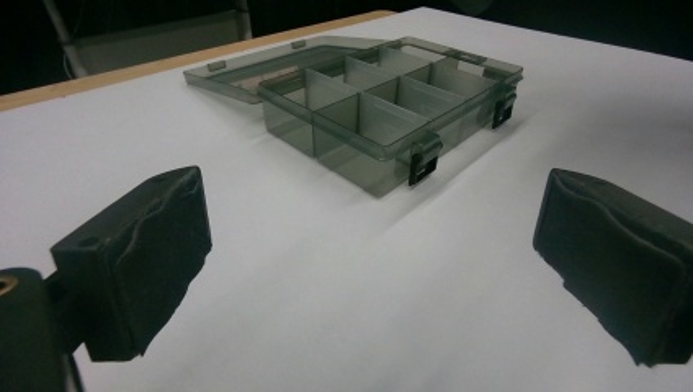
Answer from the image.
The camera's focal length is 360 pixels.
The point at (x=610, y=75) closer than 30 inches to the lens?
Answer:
yes
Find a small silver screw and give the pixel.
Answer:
not found
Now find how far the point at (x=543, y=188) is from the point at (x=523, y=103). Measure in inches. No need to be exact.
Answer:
6 inches
